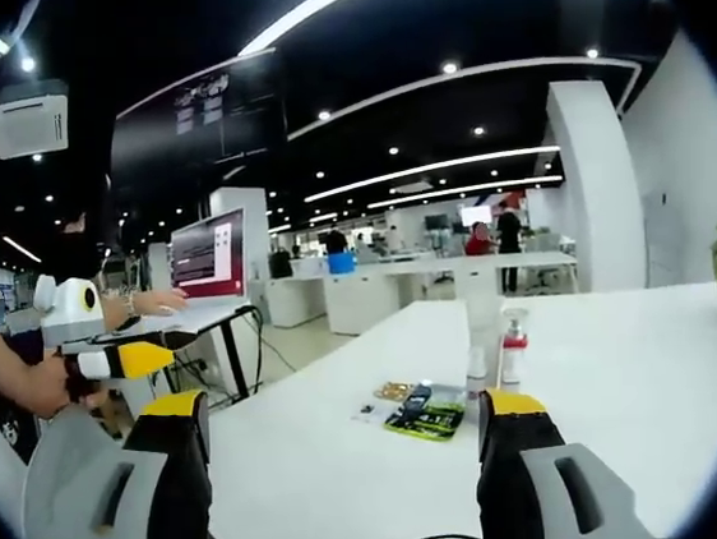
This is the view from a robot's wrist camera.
(1) Does point x=393, y=165 sit beyond the 2 metres mark from the camera?
Solution: Yep
(2) Pick the nearer of point x=425, y=201 and point x=549, y=321.
Solution: Point x=549, y=321
(3) Order point x=304, y=221 and the green packet seen at x=428, y=422 by distance to the camera: which is closest?
Solution: The green packet seen at x=428, y=422
(4) From the camera's point of view, is point x=431, y=234 or point x=413, y=295 farther away?
Solution: Point x=431, y=234
(5) Give me the range from the camera to point x=424, y=75. Use m.
Solution: 2.24 metres
(6) Estimate the true distance between point x=425, y=201 and the green packet seen at x=428, y=422. Use m.
Solution: 5.40 metres
